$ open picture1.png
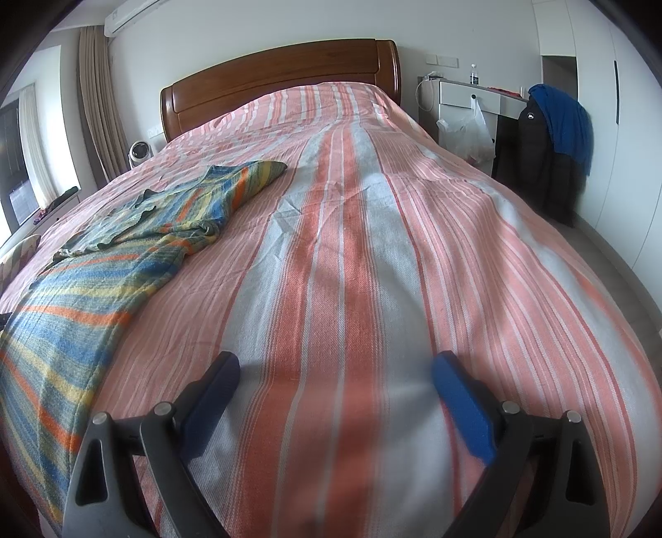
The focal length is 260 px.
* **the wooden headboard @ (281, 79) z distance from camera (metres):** 1.243
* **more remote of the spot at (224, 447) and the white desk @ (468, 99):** white desk @ (468, 99)
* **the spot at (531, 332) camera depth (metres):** 0.092
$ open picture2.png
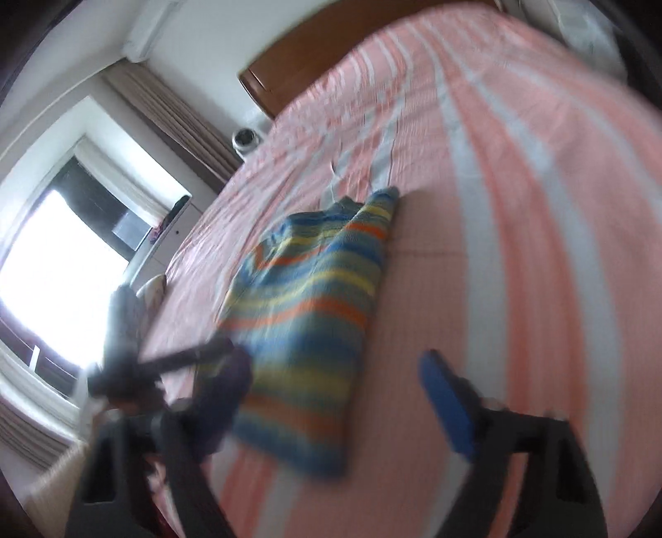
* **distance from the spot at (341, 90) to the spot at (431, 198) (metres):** 1.106
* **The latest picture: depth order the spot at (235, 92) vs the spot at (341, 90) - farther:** spot at (235, 92)
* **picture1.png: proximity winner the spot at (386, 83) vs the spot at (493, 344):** spot at (493, 344)
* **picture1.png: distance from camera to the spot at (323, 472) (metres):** 0.068
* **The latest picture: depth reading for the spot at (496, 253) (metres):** 0.131
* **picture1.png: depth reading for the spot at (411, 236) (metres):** 0.153
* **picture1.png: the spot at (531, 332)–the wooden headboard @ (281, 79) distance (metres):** 1.825
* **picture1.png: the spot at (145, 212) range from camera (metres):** 0.258
